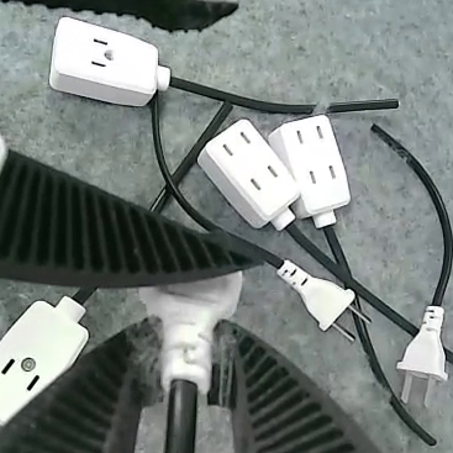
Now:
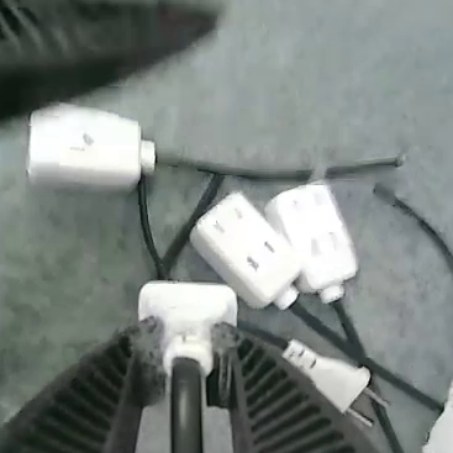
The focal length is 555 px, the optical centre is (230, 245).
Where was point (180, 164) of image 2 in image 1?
[193, 90]
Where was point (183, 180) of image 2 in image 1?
[194, 104]
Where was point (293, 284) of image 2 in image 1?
[290, 207]
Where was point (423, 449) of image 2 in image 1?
[398, 365]
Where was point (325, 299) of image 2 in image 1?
[318, 224]
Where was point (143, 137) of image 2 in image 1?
[160, 62]
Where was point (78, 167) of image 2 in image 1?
[98, 79]
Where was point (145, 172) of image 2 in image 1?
[159, 91]
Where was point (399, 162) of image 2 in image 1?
[396, 104]
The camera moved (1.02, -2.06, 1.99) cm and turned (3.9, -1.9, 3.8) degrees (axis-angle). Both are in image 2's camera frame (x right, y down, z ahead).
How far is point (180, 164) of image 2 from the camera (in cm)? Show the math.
In image 1: (193, 90)
Lens distortion: small
Corrected for the turn = (193, 90) rotated by (-3.9, 1.9, -3.8) degrees = (203, 132)
Parallax in y = 132 - 164 = -32 px
Pixels from centre = 132 - 245 = -113 px
Depth = (focal length · move down - pixels from centre · move ahead) / parallax = (555 · (-2.06) - (-113) · 1.99) / (-32) = (-1143.3 - (-224.87)) / (-32) = -918.43 / (-32) = 28.7 cm
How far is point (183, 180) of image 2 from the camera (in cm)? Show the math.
In image 1: (194, 104)
Lens distortion: small
Corrected for the turn = (194, 104) rotated by (-3.9, 1.9, -3.8) degrees = (205, 146)
Parallax in y = 146 - 180 = -34 px
Pixels from centre = 146 - 245 = -99 px
Depth = (focal length · move down - pixels from centre · move ahead) / parallax = (555 · (-2.06) - (-99) · 1.99) / (-34) = (-1143.3 - (-197.01)) / (-34) = -946.29 / (-34) = 27.8 cm
